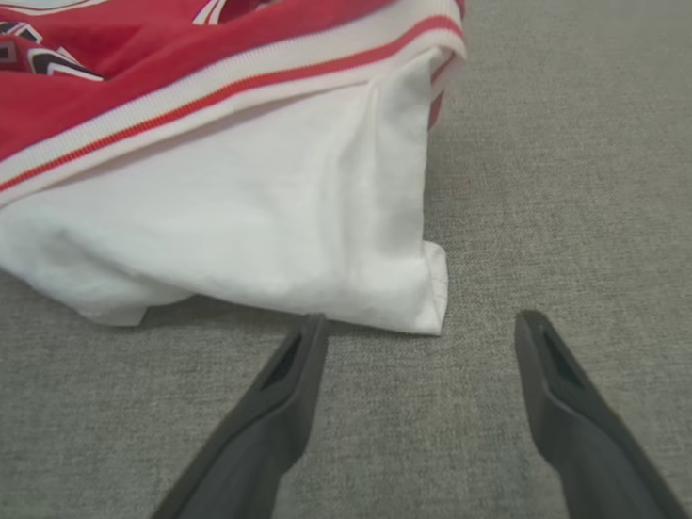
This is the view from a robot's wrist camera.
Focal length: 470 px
Camera distance of the point at column 305, row 473?
Answer: 4.5 inches.
From this vantage point, how far off is the point at column 72, row 321?
Answer: 5.7 inches.
Compute the depth of the point at column 212, row 397 in camera coordinates.
Answer: 5.0 inches.
does the point at column 269, row 326 sit further than 3 inches away from the lens
Answer: Yes.
Checking: how far is the point at column 22, row 508 from my camera right now?
Answer: 4.6 inches.
What is the distance between the camera and the point at column 219, row 251?
Answer: 4.8 inches.
Can you tell how far the point at column 360, row 168 is from the camera?
Answer: 4.9 inches.
